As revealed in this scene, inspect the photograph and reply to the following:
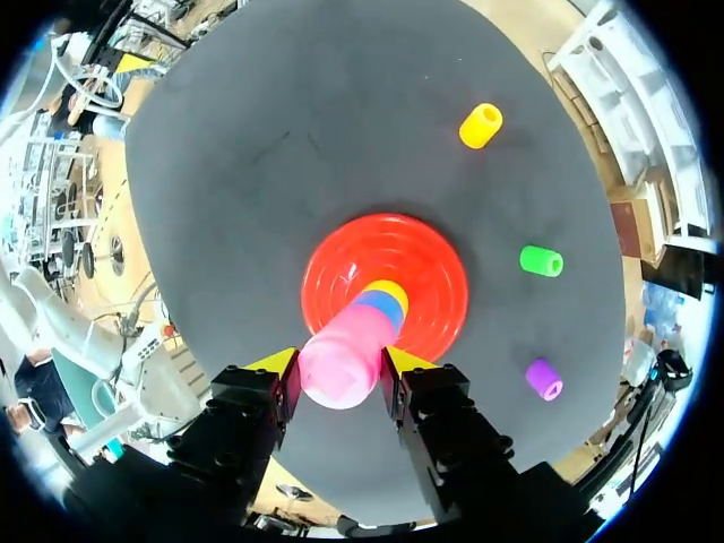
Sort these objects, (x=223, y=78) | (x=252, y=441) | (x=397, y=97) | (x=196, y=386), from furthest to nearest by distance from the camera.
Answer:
(x=196, y=386) → (x=223, y=78) → (x=397, y=97) → (x=252, y=441)

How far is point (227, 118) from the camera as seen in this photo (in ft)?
0.809

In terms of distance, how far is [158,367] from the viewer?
377 mm

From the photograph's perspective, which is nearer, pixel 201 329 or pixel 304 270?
pixel 304 270

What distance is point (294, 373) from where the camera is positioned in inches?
3.80

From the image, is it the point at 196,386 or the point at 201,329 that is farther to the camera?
the point at 196,386

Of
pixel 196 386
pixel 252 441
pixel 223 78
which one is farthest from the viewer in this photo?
pixel 196 386

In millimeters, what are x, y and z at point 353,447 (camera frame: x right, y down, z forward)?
(7, 279, 286)

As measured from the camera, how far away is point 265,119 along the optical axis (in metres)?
0.238

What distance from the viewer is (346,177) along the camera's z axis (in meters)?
0.232

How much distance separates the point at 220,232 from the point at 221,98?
0.198 metres

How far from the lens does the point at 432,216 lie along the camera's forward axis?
22.3cm

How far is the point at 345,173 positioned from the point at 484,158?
14.8 cm

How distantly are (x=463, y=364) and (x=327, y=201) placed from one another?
23.7 centimetres

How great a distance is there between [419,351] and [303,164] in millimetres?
230

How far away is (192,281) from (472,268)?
1.177 ft

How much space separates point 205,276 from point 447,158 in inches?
12.96

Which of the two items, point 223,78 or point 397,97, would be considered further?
point 223,78

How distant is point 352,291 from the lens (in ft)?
0.737

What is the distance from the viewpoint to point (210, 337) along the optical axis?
0.302m

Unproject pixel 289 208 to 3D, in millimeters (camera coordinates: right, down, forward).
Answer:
(-65, -60, 249)

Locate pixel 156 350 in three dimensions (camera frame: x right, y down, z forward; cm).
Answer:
(-43.4, 19.5, 38.5)

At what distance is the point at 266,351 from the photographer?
284mm
